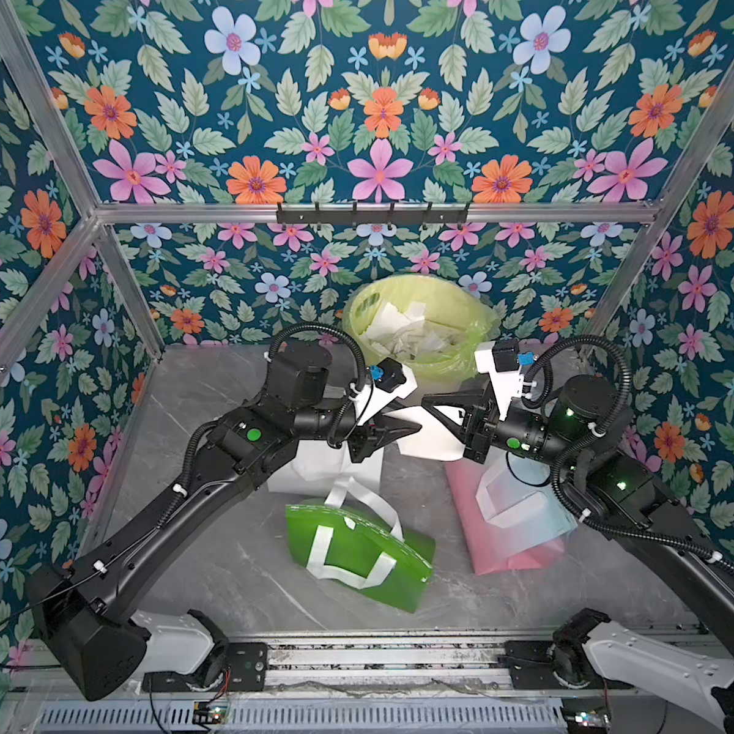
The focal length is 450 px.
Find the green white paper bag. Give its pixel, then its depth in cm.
(354, 538), 69.0 cm
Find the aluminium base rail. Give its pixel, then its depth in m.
(424, 667), 0.762 m
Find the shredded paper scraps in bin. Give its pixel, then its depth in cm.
(410, 334), 102.3 cm
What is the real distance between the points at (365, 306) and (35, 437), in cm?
67.1
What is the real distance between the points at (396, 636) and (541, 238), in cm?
89.0
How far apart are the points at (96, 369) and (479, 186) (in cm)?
91.9
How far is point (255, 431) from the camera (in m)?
0.502
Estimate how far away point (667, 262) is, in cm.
95.8
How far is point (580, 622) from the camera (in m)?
0.675
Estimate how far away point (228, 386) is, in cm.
115.3
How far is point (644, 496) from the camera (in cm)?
47.6
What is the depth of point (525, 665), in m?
0.748
